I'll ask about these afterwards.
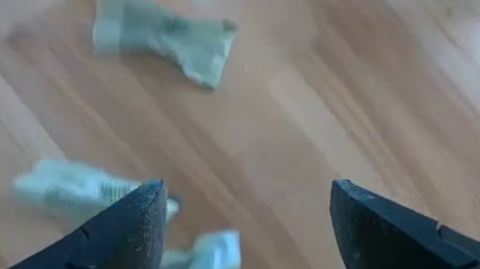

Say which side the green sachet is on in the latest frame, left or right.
left

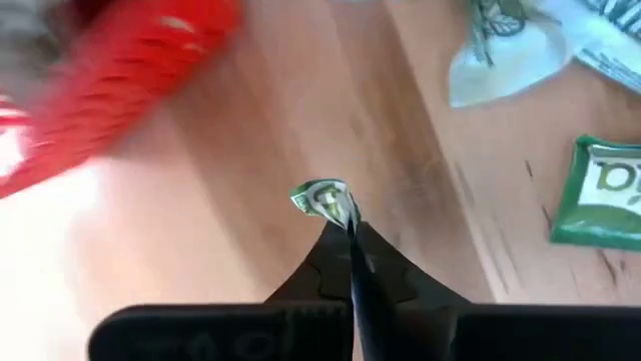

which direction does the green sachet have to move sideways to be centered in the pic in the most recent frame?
left

